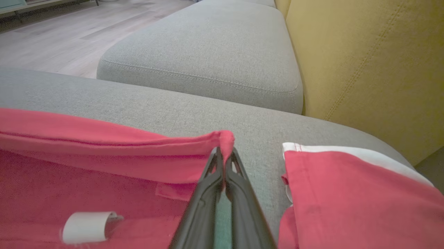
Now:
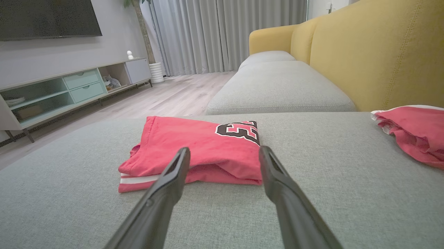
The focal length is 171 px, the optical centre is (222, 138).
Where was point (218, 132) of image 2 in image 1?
out of view
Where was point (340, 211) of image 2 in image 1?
out of view
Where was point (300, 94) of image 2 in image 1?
[234, 63]
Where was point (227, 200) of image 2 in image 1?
out of view
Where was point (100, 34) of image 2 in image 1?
out of view
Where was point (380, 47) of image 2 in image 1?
[359, 11]
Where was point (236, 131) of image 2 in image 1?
out of view
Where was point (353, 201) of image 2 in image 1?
out of view
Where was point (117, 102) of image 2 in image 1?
[44, 20]
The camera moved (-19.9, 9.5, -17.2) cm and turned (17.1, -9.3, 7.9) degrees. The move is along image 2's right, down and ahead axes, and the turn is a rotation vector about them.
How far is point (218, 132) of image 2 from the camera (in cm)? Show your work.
Match in image 1: out of view, so can't triangulate
Depth ≈ 25.7 cm
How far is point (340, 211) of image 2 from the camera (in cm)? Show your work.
Match in image 1: out of view, so can't triangulate
Depth ≈ 18.1 cm
